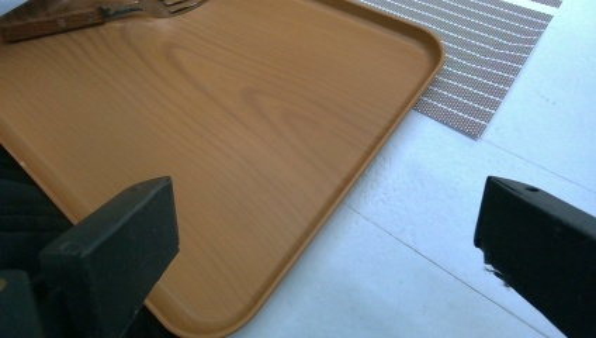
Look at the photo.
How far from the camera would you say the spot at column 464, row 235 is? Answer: About 6.8 inches.
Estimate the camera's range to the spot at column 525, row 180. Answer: About 7.4 inches.
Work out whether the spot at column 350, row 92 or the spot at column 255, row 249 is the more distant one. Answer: The spot at column 350, row 92.
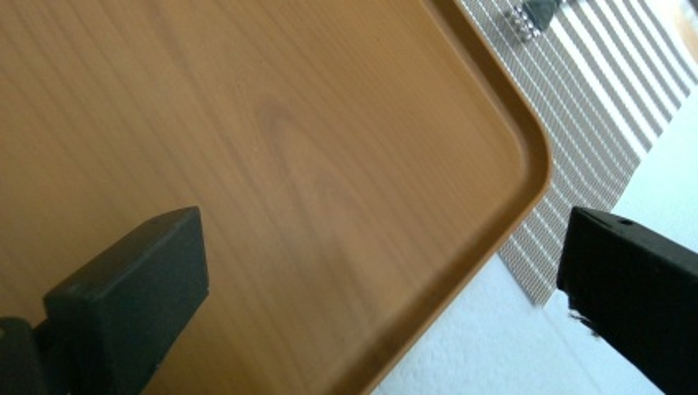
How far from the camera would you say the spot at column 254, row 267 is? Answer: About 5.3 inches.
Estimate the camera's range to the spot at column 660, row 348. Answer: About 2.6 inches.
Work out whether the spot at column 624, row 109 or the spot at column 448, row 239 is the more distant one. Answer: The spot at column 624, row 109.
